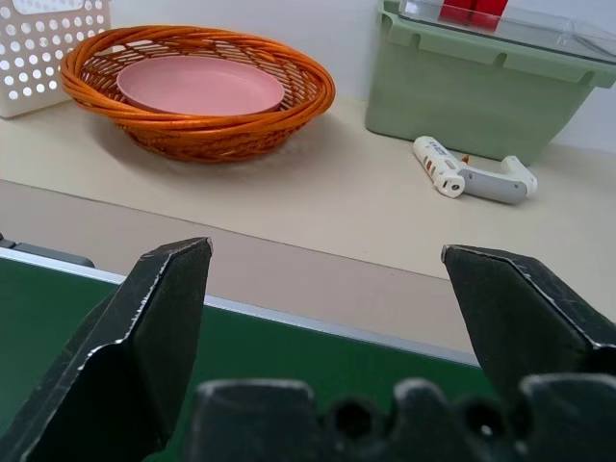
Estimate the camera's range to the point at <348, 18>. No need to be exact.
50 centimeters.
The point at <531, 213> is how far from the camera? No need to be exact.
41 centimeters.
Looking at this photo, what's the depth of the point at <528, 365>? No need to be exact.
7 centimeters.
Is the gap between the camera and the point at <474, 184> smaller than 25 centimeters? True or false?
False.
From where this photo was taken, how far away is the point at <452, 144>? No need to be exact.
46 centimeters.
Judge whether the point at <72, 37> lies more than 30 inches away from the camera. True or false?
False.
